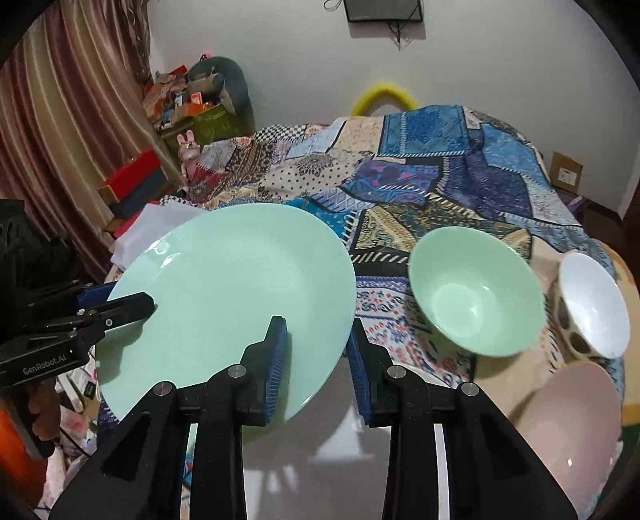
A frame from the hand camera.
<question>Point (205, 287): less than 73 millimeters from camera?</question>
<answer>No.</answer>
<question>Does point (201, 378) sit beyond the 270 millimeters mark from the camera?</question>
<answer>No.</answer>
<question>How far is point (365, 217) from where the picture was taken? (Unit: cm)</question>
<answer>Its depth is about 32.7 centimeters.</answer>
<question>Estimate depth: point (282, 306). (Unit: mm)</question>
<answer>Point (282, 306) sits about 140 millimeters away.</answer>
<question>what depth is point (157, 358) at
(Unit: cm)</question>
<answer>Estimated at 12.2 centimeters.</answer>
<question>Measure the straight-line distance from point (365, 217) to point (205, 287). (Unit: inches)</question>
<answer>I get 9.3 inches.</answer>
